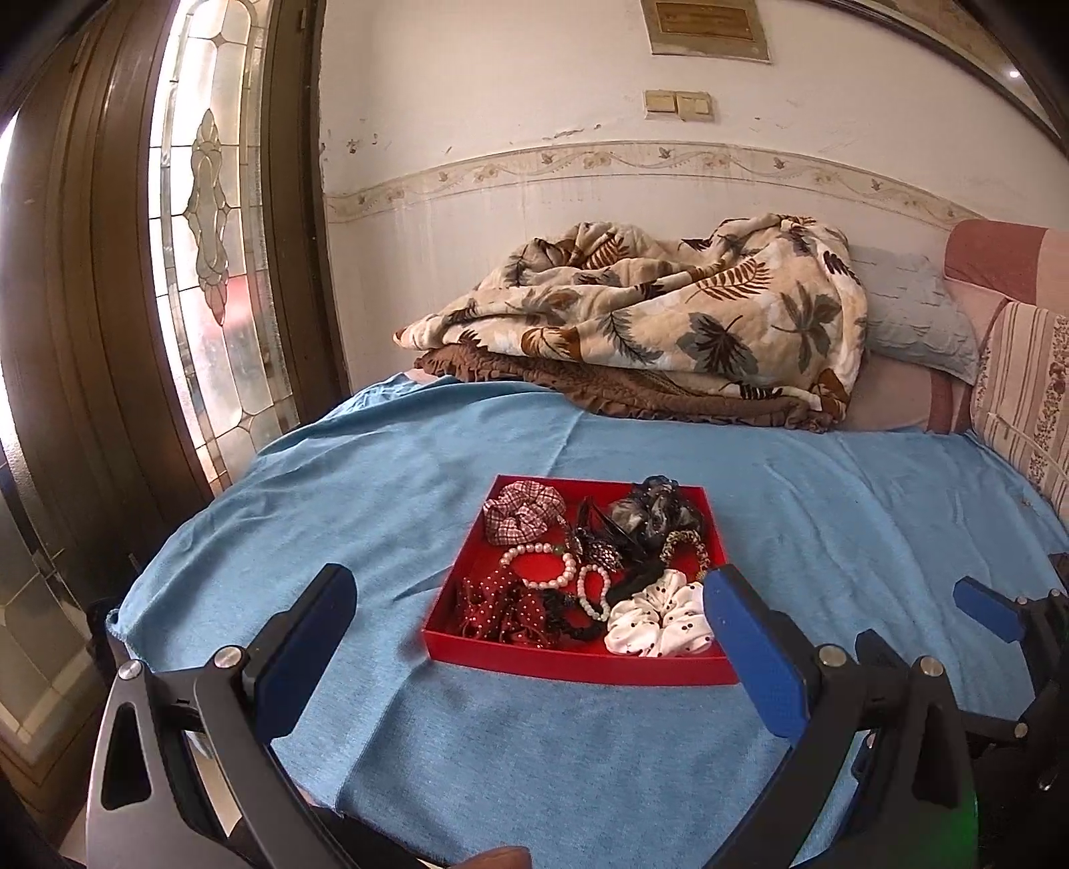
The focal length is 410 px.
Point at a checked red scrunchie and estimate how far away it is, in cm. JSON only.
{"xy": [525, 513], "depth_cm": 40.2}
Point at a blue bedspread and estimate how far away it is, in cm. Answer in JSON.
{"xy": [468, 468], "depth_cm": 56.7}
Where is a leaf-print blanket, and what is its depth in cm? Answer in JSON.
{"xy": [669, 320], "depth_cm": 65.0}
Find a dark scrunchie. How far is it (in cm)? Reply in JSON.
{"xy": [651, 513], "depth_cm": 38.3}
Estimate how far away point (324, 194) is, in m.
0.977
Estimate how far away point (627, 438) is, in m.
0.637
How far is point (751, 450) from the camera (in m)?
0.577
